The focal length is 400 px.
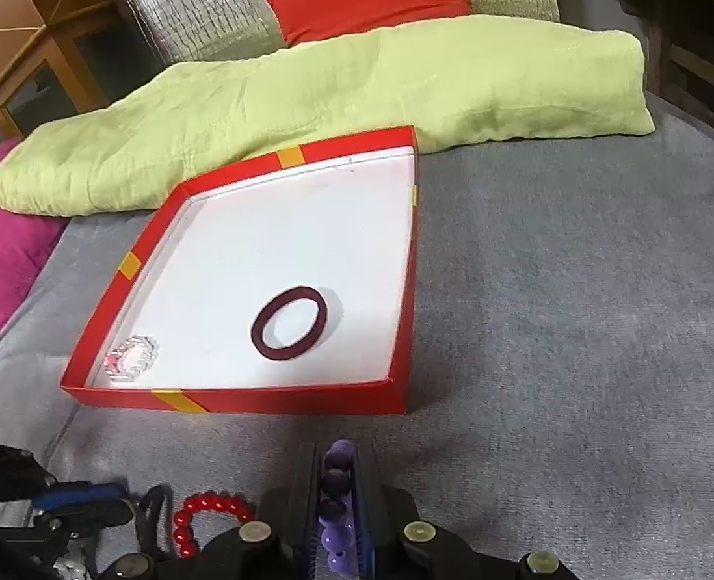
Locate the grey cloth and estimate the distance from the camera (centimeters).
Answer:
[616,380], 16.5 centimeters

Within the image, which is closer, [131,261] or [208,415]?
[208,415]

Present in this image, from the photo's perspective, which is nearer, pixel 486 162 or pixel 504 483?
pixel 504 483

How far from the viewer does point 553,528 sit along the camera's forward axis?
0.416ft

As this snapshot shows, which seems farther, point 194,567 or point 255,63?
point 255,63

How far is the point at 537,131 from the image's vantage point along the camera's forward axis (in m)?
0.327

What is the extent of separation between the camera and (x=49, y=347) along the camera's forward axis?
33.6cm

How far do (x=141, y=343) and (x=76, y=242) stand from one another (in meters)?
0.351

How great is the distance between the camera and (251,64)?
595 millimetres

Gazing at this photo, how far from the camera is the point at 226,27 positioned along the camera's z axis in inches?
31.73

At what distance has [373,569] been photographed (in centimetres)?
6.5

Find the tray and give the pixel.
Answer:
(408, 281)

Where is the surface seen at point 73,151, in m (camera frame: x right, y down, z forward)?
(-0.383, -0.210, 0.429)

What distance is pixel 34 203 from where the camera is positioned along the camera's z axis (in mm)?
432

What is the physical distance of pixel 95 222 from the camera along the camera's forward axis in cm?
50.4

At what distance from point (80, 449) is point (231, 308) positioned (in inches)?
6.24

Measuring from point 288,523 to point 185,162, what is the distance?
412mm

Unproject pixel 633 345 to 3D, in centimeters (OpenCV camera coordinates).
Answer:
(14.8, 2.3, 17.4)

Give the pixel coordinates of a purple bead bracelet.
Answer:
(337,516)

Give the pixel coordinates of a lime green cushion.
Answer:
[324, 107]

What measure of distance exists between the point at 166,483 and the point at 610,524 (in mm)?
227
